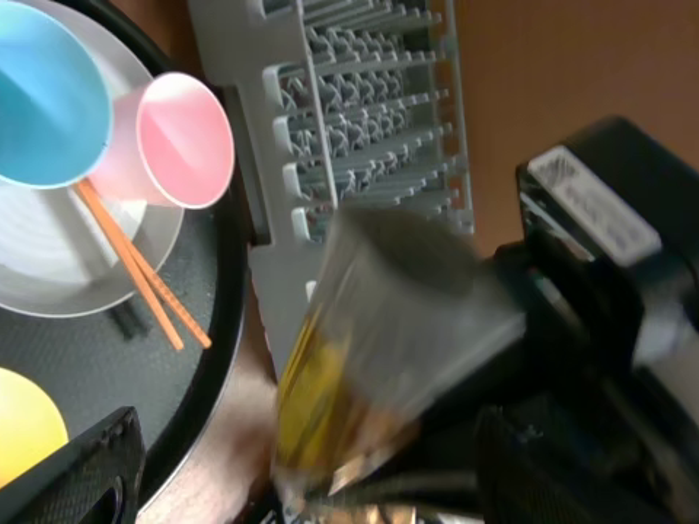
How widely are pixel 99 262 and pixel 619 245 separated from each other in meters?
0.309

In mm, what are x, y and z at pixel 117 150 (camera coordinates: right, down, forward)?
(-123, -59, 241)

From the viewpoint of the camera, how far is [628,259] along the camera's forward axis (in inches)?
3.53

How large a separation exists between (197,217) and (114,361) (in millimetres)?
135

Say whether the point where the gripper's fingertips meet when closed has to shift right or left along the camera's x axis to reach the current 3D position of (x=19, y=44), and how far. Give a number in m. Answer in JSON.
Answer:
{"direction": "left", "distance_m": 0.140}

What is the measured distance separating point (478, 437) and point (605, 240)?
4.5cm

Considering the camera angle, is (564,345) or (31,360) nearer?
(564,345)

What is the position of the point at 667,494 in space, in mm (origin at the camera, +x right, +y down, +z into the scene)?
(79, 58, 123)

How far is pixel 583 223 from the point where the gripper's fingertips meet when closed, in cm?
6.9

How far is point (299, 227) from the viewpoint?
42.7cm

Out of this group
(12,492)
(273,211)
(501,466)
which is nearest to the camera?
(12,492)

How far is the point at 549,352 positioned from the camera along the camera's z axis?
142 mm

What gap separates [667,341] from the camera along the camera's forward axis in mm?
103

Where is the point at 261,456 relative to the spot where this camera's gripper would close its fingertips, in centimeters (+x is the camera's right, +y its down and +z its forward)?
(-8.2, 16.5, 38.3)

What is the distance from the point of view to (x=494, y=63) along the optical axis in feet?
2.611

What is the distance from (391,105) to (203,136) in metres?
0.435

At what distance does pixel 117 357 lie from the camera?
324 millimetres

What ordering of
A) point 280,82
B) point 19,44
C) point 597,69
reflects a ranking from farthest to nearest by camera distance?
1. point 597,69
2. point 280,82
3. point 19,44

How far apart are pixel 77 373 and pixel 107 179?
0.132 meters

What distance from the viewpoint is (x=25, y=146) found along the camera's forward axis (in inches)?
8.72

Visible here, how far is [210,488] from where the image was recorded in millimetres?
410

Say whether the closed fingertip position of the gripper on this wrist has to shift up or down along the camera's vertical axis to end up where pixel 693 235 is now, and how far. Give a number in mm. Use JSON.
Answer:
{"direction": "up", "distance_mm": 39}

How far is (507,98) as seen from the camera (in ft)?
2.638

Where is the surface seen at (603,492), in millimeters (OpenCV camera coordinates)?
(33, 30, 63)

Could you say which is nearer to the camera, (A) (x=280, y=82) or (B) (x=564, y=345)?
(B) (x=564, y=345)

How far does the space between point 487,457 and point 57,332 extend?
28.7 centimetres

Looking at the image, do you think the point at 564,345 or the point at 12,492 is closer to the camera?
the point at 12,492
